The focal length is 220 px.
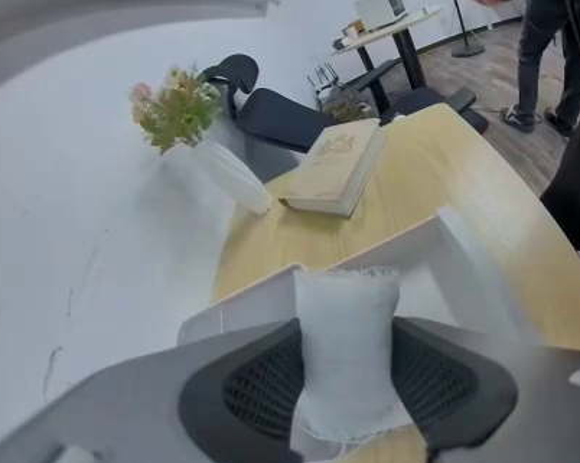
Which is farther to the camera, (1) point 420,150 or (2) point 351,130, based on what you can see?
(2) point 351,130

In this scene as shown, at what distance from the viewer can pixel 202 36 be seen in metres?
0.745

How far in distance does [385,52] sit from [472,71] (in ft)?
4.071

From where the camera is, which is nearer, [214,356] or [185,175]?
[214,356]

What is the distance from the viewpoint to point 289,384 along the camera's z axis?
9.7 centimetres

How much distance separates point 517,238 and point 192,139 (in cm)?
54.7

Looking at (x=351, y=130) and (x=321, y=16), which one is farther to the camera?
(x=321, y=16)

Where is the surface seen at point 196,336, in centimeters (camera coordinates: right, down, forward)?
(-14.2, 15.4, 31.3)

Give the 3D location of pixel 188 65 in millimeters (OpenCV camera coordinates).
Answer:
(-388, -558, 641)

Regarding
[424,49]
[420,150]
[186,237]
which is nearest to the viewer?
[420,150]

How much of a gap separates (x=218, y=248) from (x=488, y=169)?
58.8 cm

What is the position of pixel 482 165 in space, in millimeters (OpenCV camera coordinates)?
(295, -103, 243)

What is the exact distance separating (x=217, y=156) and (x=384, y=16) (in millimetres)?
1700

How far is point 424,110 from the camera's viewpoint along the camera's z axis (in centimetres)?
38.2

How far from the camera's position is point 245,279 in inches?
17.58

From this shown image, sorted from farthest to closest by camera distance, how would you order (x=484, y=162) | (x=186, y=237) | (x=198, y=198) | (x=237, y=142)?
(x=237, y=142), (x=198, y=198), (x=186, y=237), (x=484, y=162)

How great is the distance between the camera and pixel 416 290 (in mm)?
221

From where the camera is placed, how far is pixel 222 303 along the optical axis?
0.317 metres

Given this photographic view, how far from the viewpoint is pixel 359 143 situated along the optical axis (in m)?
0.380

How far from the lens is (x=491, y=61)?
116.1 centimetres

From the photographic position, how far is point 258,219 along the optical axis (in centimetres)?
53.4

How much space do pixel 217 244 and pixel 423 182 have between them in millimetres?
482

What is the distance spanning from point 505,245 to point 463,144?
20.6 centimetres
